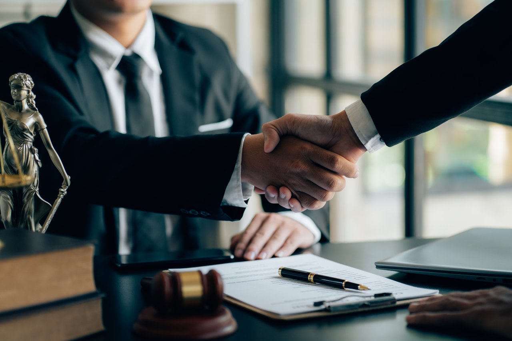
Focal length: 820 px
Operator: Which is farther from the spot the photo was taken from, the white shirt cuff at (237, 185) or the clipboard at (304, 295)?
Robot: the white shirt cuff
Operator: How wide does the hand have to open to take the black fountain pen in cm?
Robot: roughly 1.1 centimeters
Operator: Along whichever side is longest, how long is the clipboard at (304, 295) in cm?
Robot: roughly 31.7 centimeters
